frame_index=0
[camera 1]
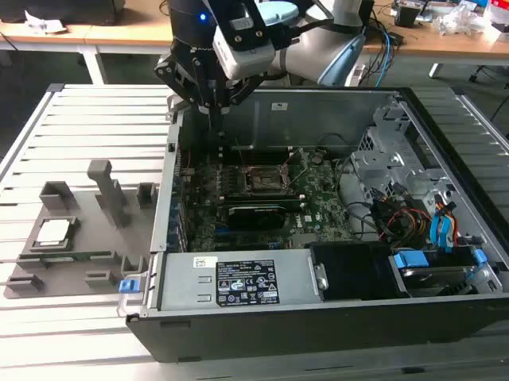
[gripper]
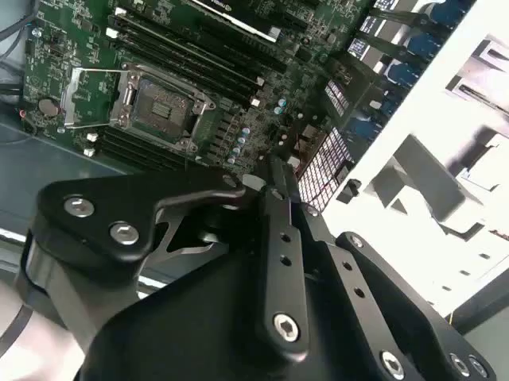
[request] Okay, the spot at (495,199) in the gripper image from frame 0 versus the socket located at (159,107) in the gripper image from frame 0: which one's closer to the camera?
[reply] socket located at (159,107) in the gripper image from frame 0
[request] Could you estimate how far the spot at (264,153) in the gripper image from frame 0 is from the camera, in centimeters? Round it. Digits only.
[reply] 37
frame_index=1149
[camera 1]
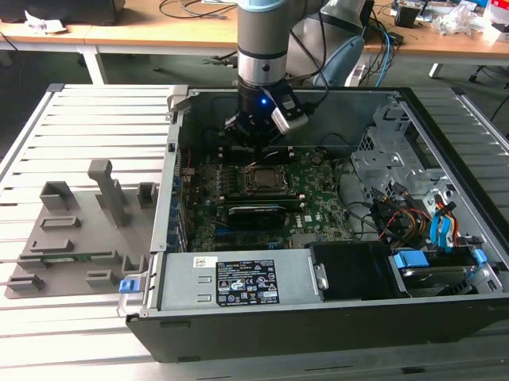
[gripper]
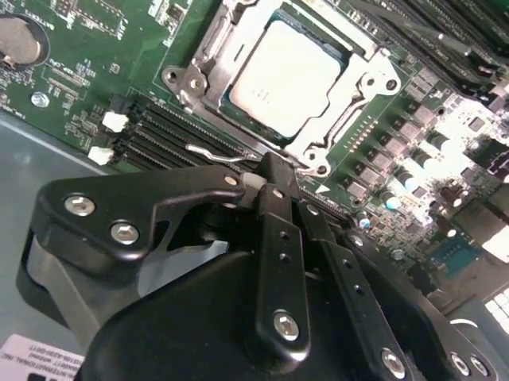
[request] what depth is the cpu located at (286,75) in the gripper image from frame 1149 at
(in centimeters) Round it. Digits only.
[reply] 15
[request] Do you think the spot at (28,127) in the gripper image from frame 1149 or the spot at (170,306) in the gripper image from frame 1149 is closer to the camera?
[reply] spot at (170,306) in the gripper image from frame 1149
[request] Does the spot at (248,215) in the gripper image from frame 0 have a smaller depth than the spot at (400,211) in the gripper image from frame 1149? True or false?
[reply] true
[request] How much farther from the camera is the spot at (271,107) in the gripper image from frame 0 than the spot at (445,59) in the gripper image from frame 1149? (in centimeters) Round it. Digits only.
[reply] 19
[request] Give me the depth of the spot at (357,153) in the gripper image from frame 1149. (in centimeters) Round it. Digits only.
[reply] 18
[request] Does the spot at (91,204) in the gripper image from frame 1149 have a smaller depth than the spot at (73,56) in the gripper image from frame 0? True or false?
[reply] true
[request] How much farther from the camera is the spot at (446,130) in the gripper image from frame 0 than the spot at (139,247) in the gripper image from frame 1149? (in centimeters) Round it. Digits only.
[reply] 29
